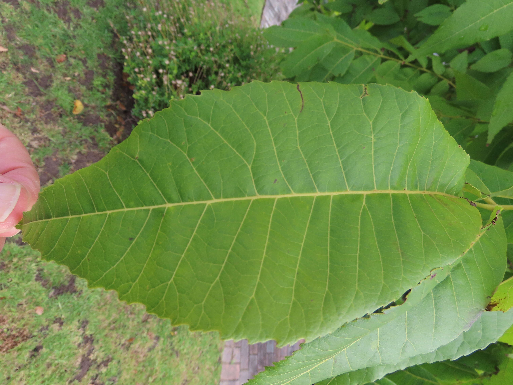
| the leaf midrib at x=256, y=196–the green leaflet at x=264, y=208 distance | 0.006 m |
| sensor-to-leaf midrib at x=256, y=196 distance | 0.154 m |
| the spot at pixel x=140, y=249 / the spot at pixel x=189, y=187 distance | 0.030 m |
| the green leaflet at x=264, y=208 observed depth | 0.154 m |
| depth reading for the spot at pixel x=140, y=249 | 0.146 m |
